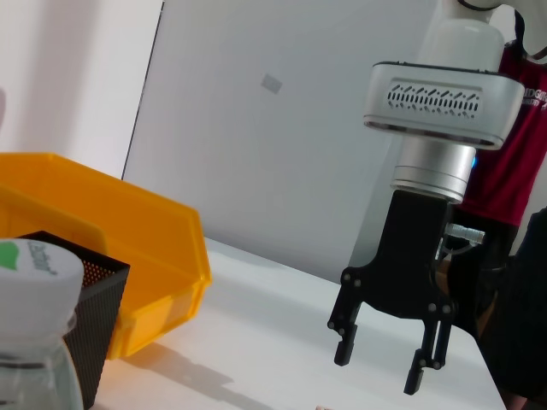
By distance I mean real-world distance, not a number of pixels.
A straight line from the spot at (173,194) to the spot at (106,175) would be 34.6 cm long.
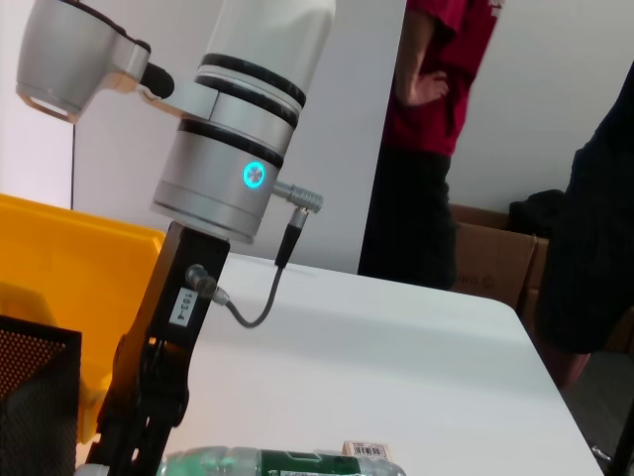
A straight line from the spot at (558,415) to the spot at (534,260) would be 205.2 cm long.
